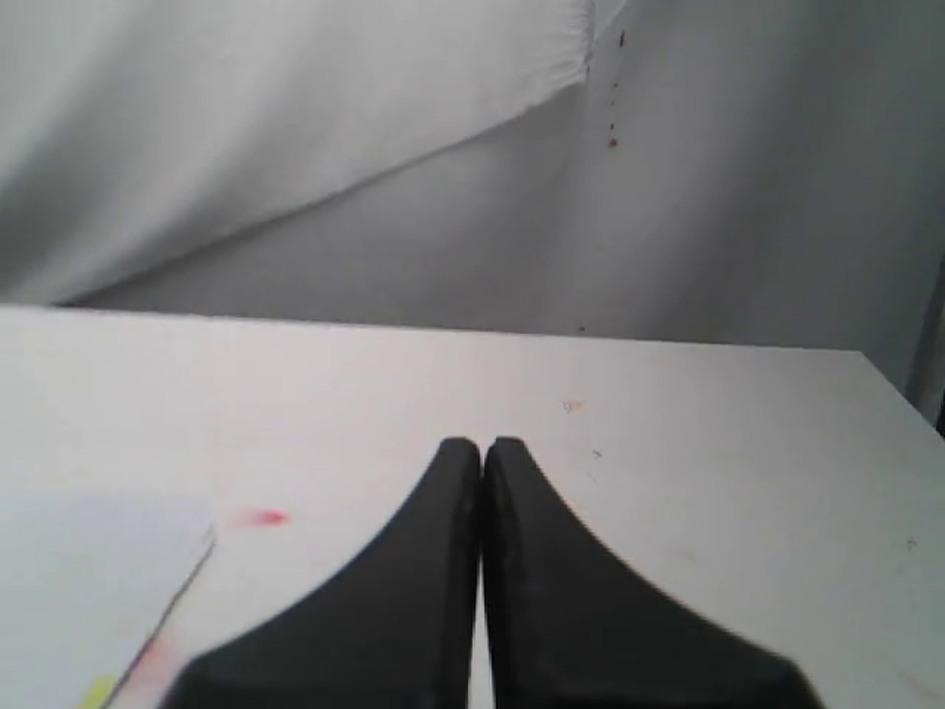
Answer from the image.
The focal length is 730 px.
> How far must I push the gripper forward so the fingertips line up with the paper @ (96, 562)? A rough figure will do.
Approx. 0.24 m.
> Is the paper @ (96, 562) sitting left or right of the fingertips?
The answer is left.
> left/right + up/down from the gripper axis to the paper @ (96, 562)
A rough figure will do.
Shift 0.21 m left and 0.19 m down.
